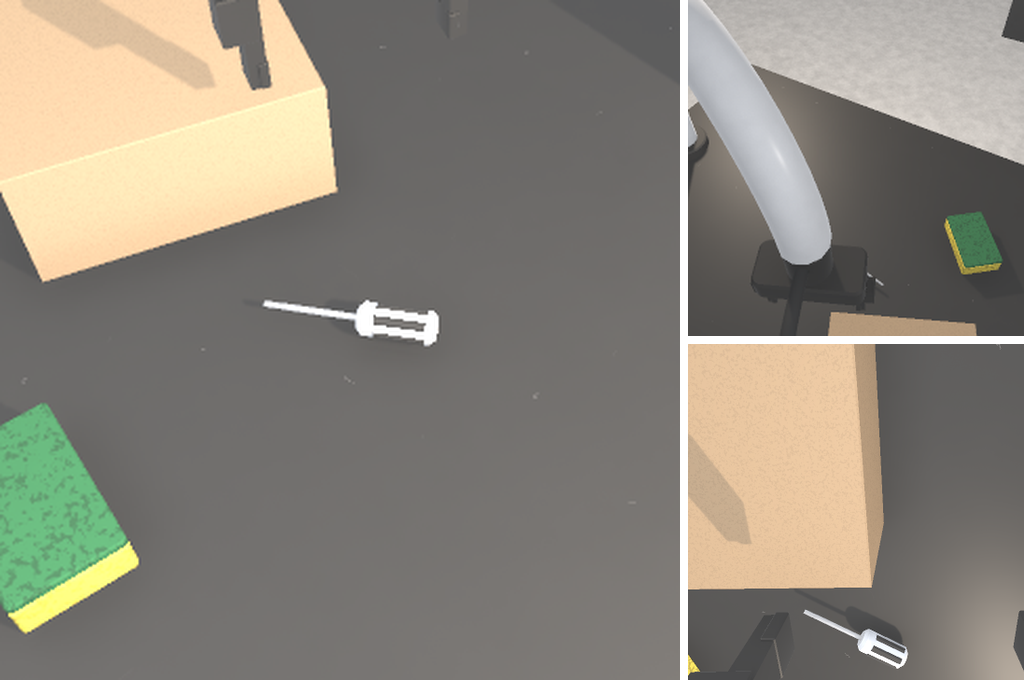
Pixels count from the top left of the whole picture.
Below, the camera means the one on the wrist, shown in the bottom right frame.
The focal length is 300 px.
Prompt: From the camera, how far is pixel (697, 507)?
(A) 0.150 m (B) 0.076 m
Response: (A) 0.150 m

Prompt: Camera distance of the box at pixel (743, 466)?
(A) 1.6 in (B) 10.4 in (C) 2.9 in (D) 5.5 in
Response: (D) 5.5 in

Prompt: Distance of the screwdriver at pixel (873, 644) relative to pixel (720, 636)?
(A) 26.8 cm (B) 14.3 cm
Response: (B) 14.3 cm

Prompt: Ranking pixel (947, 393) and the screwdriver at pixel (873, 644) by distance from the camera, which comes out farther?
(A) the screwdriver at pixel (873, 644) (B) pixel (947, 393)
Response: (A) the screwdriver at pixel (873, 644)

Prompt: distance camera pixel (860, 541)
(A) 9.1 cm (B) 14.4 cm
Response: (B) 14.4 cm

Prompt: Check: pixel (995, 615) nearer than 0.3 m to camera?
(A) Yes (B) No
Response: (A) Yes

